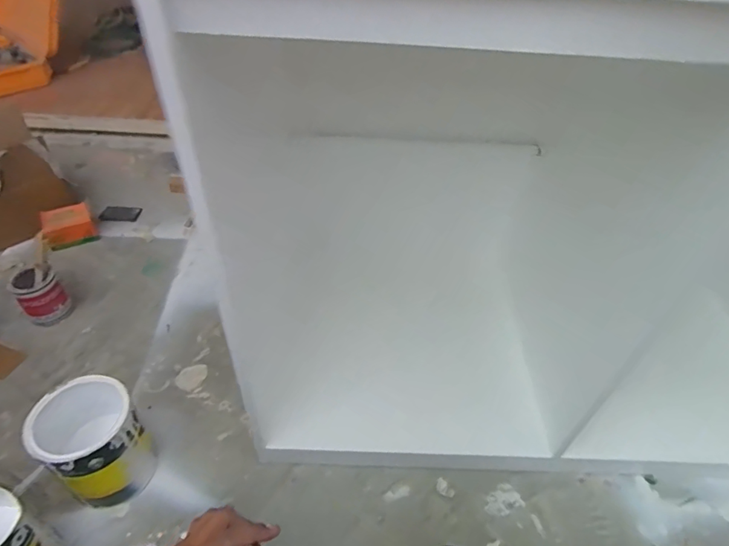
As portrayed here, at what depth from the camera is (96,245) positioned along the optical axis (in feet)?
4.466

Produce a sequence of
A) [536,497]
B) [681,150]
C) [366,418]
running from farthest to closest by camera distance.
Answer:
[366,418] > [536,497] > [681,150]

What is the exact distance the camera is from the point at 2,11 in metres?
2.012

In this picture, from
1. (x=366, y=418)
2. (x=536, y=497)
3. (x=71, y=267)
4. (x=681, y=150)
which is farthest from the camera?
(x=71, y=267)

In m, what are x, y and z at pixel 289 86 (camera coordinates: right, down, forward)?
(-0.135, -0.338, 0.837)

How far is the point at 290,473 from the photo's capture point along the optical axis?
0.955 meters

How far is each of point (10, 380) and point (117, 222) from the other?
59.5cm

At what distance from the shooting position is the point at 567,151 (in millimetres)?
930

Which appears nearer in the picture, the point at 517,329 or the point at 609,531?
the point at 609,531

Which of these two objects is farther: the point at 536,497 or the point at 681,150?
the point at 536,497

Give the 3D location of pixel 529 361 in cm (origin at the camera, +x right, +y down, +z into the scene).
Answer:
(35.5, 19.1, 99.8)

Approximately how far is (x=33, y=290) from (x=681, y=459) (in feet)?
4.899

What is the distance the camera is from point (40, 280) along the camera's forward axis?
1127 millimetres

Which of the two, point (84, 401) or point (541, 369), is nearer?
point (84, 401)

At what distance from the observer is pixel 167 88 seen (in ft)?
1.338

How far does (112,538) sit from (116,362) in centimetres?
40.4

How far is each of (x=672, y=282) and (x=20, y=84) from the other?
7.788ft

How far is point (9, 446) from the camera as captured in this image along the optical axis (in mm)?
963

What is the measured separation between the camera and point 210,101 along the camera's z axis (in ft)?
2.542

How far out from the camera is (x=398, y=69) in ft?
2.957

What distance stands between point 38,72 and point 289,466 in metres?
2.011

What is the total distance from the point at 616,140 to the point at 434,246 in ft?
1.369

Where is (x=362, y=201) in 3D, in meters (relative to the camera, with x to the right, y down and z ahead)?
(-0.005, -0.161, 1.040)
